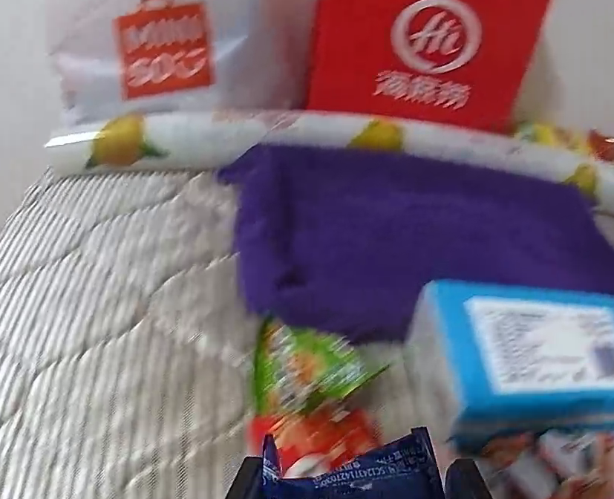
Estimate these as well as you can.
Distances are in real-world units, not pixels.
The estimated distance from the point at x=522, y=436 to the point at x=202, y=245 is 26.8 centimetres.
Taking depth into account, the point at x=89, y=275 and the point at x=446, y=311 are 25.8 centimetres apart.
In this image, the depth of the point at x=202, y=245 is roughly 35.9 centimetres.
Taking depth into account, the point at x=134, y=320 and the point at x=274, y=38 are 29.7 centimetres apart.
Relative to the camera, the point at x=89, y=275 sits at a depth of 32.4 centimetres.
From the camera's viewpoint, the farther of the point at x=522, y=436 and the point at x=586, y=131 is the point at x=586, y=131.
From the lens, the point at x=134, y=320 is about 29.5 centimetres away.
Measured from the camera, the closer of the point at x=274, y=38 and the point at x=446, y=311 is the point at x=446, y=311.
